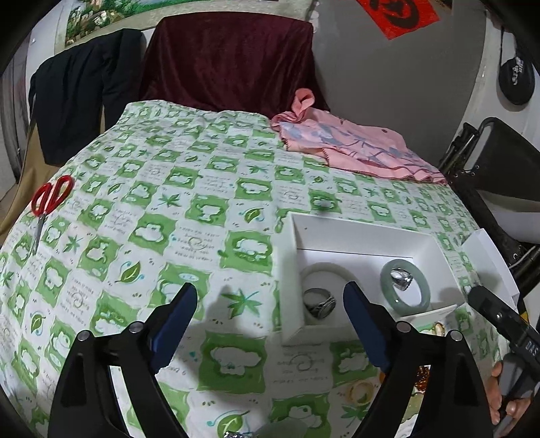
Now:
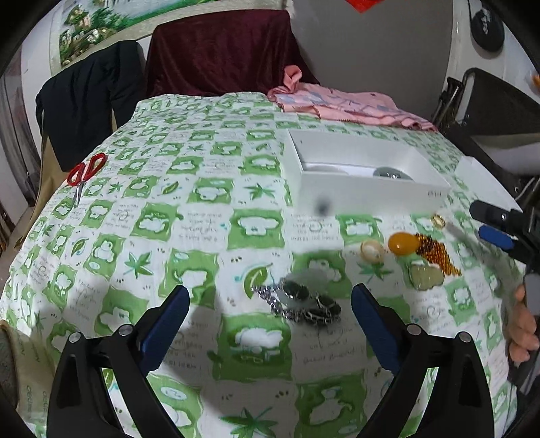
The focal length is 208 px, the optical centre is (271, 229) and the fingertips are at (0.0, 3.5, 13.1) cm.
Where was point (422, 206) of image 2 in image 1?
[427, 320]
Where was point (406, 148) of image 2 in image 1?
[423, 238]
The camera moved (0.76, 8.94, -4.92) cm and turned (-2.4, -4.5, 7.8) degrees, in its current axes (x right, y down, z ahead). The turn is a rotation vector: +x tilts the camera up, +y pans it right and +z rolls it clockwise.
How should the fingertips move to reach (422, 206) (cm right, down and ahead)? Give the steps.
In image 1: (427, 320)
Lens distortion: too large to triangulate
Depth by eye: about 18.6 cm
Right of the camera: about 16.9 cm
Down from the camera: about -2.6 cm
From the fingertips = (right, down, depth) - fingertips = (16.9, -2.6, 18.6) - (0.0, 3.5, 13.1) = (16.9, -6.1, 5.5) cm
Between the fingers? no
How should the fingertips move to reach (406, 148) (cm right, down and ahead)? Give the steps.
In image 1: (423, 238)
Lens distortion: too large to triangulate
Depth by eye: about 22.9 cm
Right of the camera: about 19.0 cm
Down from the camera: about -11.3 cm
From the fingertips = (right, down, depth) - fingertips = (19.0, -11.3, 22.9) - (0.0, 3.5, 13.1) = (19.0, -14.8, 9.8) cm
Between the fingers? no
